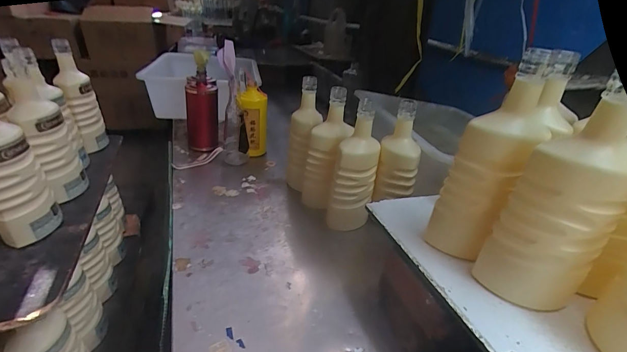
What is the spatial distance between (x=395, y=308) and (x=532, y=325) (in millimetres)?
159

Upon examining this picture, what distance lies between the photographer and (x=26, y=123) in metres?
0.506

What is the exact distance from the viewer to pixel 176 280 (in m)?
0.501

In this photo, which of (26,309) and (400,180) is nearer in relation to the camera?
(26,309)

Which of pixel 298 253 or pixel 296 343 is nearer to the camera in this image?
pixel 296 343

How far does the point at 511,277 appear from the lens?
35.2 centimetres

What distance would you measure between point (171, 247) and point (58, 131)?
0.897ft

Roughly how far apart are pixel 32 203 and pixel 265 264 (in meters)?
0.366

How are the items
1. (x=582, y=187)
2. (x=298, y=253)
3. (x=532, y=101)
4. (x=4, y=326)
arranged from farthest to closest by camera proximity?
(x=298, y=253) > (x=4, y=326) > (x=532, y=101) > (x=582, y=187)

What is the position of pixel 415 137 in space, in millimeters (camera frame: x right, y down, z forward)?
(195, -73, 613)

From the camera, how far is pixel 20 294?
0.436m

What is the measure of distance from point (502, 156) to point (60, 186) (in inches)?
27.49

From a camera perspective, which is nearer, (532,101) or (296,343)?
(532,101)

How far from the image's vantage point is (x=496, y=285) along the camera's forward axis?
0.367m

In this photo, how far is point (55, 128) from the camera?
54.0 cm

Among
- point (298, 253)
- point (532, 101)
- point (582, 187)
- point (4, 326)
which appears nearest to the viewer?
point (582, 187)

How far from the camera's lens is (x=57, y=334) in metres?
0.497

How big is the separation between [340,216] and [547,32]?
62.9 cm

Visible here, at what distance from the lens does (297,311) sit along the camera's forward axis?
18.56 inches

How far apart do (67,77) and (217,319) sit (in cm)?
56.7

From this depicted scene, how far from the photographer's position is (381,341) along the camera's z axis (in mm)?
447

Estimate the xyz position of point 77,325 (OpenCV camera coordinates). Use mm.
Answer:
(-419, 265, 577)

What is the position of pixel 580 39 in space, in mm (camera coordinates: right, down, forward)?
(618, -317, 738)
